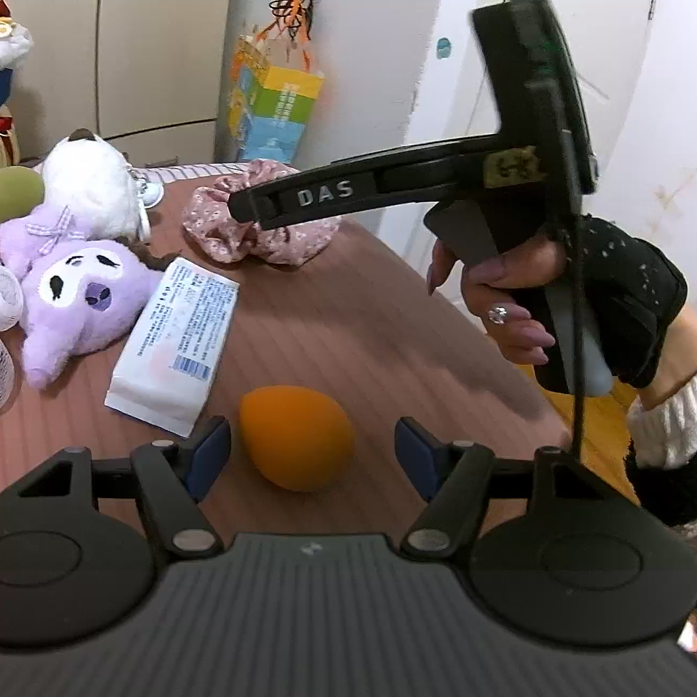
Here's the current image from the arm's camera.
If each object's y is its pixel distance from the top edge of the image, which is nearer zero, the orange sponge egg @ (297, 434) or the purple plush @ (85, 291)?
(a) the purple plush (b) the orange sponge egg
(a) the purple plush
Relative to the white tissue pack, is steering to the right a move away from or toward it?
(a) toward (b) away from
(b) away from
If the white tissue pack and the green sponge egg @ (10, 192) swapped places, which one would move leftward in the picture, the white tissue pack or the green sponge egg @ (10, 192)?
(a) the green sponge egg (b) the white tissue pack
(b) the white tissue pack
Suppose the orange sponge egg @ (297, 434) gets towed away from the purple plush. Which side of the orange sponge egg @ (297, 434) is at the back, left or right?
(a) left (b) right
(a) left
Were this image turned on its side counterclockwise, would the purple plush be shown above or below the orange sponge egg @ (297, 434)?
(a) below (b) above
(a) below
